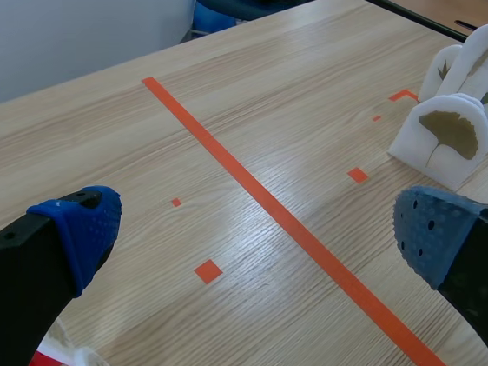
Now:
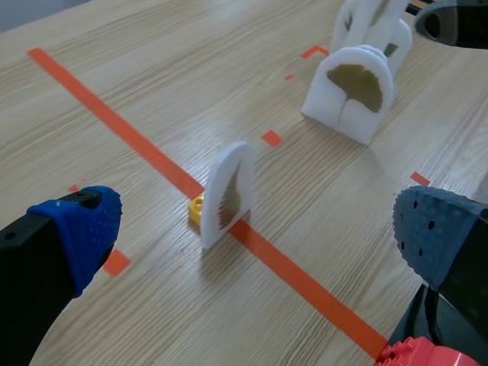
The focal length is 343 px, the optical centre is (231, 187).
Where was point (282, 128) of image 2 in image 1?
[368, 166]
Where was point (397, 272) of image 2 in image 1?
hidden
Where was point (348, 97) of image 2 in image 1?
[440, 143]
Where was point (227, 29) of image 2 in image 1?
[317, 69]
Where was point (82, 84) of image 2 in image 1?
[186, 111]
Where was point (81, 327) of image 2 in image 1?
[176, 323]
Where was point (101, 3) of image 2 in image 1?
[205, 41]
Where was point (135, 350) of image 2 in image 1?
[222, 353]
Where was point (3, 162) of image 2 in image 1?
[119, 171]
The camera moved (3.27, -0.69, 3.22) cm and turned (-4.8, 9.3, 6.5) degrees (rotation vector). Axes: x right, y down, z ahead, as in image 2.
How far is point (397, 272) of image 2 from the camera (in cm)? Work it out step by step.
In image 1: hidden, so can't triangulate
Depth by eye ≈ 31.0 cm
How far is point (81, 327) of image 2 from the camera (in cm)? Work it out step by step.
In image 1: (176, 323)
Lens distortion: small
Without the rotation = (176, 323) rotated by (4.8, -9.3, -6.5) degrees = (134, 303)
Shift in x = 134 − 81 = 53 px
Pixels from centre = 134 − 231 = -97 px
Depth = (focal length × move right − pixels from centre × move ahead) ÷ shift = (343 × 3.27 − (-97) × 3.22) ÷ 53 = (1121.61 − (-312.34)) ÷ 53 = 1433.95 ÷ 53 = 27.1 cm
